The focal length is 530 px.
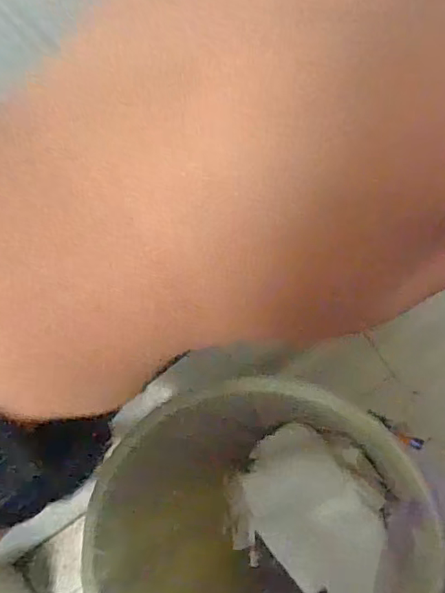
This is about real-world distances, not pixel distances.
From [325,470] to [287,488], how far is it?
1.46 inches

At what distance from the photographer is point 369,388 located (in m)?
0.547

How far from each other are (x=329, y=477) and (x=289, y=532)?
0.058 meters

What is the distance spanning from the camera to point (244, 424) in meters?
0.430

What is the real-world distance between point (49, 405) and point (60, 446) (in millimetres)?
30

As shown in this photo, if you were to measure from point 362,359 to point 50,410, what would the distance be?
48.9 centimetres

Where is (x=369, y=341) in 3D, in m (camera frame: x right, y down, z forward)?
(0.158, 0.046, 0.554)

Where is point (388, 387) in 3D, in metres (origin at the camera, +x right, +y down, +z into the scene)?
(0.178, 0.094, 0.543)

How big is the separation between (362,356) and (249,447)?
0.189 m

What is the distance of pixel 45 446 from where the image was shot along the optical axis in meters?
0.123

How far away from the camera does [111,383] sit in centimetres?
11.0

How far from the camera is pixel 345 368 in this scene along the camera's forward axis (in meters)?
0.555

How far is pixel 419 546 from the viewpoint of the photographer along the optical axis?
28.2 centimetres

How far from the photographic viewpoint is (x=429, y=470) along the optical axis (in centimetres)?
50.8

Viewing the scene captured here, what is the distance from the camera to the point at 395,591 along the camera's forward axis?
0.288m

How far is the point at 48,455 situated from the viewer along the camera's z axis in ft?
0.407

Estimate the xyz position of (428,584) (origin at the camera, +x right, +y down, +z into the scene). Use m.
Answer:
(0.122, 0.170, 0.273)
